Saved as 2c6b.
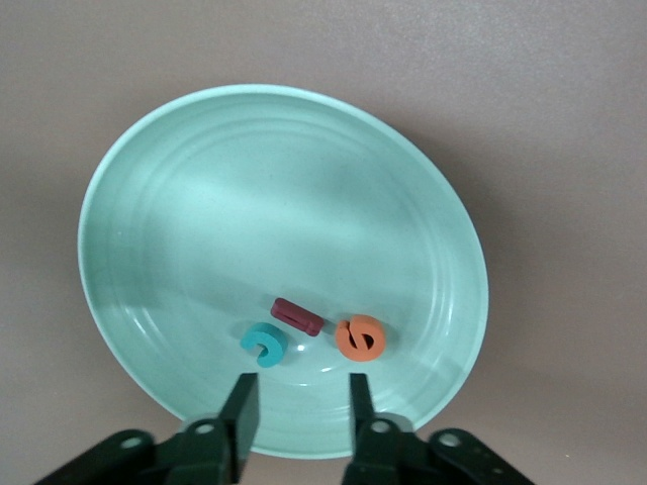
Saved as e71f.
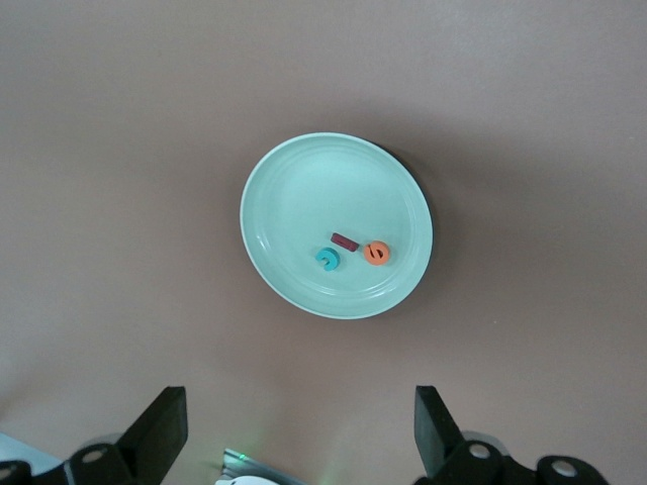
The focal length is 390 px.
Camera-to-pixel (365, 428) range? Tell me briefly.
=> Pixel (365, 428) sits about 0.519m away.
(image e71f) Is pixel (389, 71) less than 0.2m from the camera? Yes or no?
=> No.
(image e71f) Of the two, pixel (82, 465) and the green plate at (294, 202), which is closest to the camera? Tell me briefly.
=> That would be pixel (82, 465).
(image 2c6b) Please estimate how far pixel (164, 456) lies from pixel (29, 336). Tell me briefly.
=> About 0.215m, straight-line.
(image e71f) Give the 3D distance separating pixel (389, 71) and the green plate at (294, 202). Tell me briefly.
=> Somewhere around 0.156m.
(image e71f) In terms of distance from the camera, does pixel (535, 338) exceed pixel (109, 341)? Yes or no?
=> No.
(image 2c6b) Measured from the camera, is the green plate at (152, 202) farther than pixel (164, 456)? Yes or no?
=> Yes.
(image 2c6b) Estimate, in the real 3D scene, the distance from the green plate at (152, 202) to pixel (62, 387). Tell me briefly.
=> About 0.175m.
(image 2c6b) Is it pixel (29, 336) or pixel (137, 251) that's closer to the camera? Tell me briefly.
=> Pixel (137, 251) is closer.
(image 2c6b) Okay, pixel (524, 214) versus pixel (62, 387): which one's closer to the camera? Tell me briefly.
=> Pretty sure it's pixel (524, 214).
